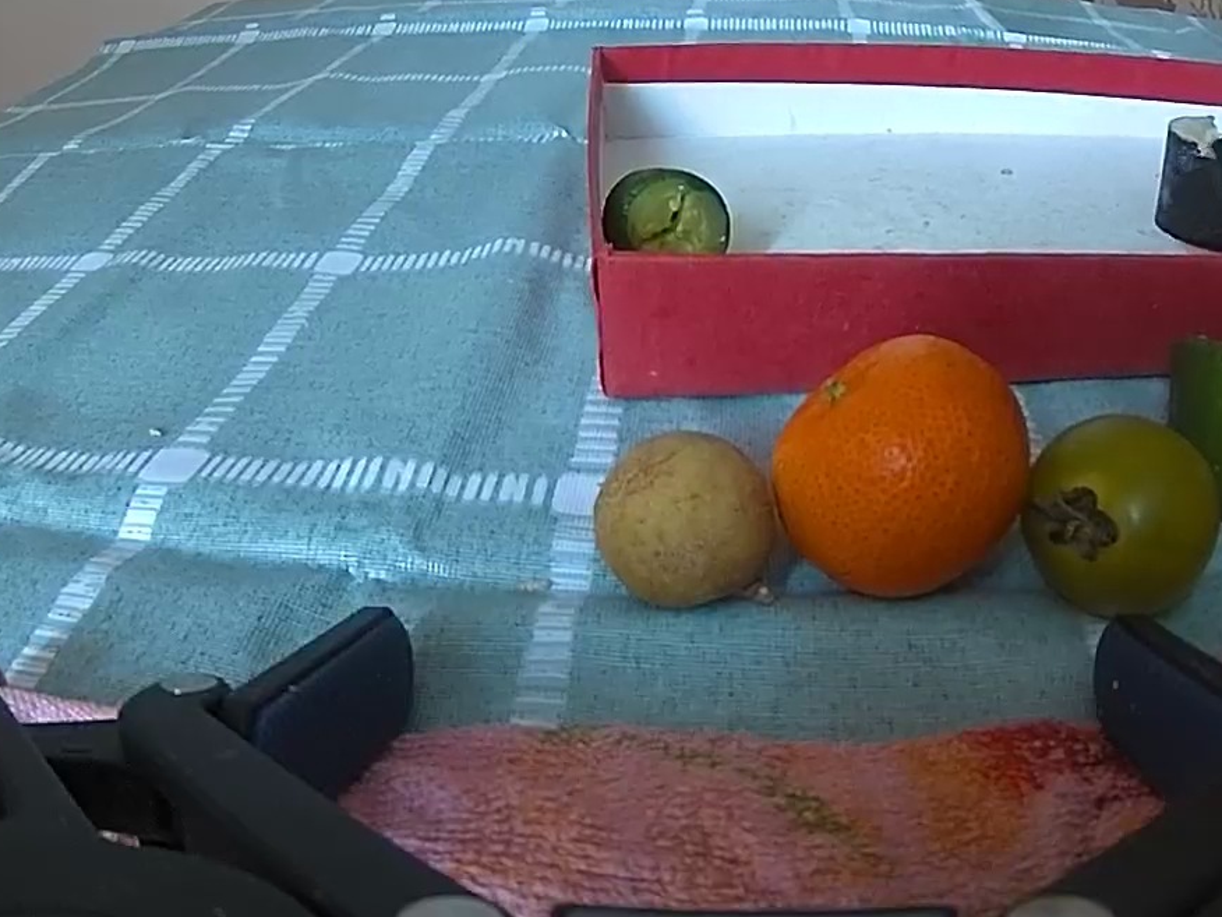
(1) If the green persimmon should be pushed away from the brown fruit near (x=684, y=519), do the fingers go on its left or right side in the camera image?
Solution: Left.
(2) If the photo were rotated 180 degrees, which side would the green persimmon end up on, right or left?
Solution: Left.
